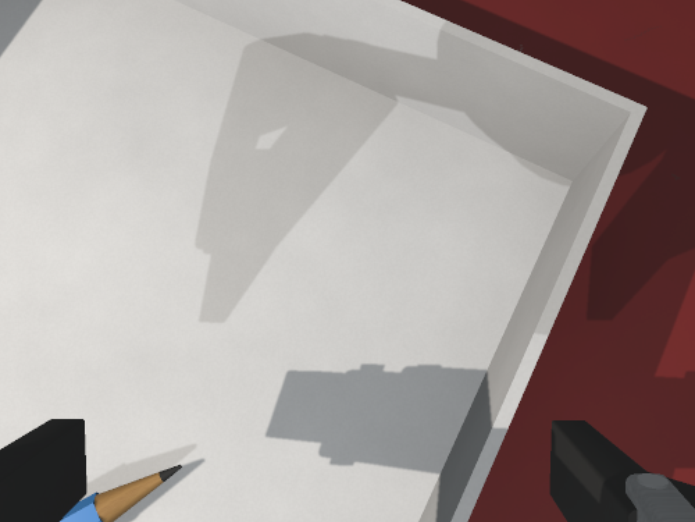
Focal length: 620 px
From the lens, the tray at (239, 244) is about 19.3 centimetres away.
From the lens, the point at (164, 128) is about 20.4 centimetres away.
From the lens, the point at (345, 95) is about 20.4 centimetres away.
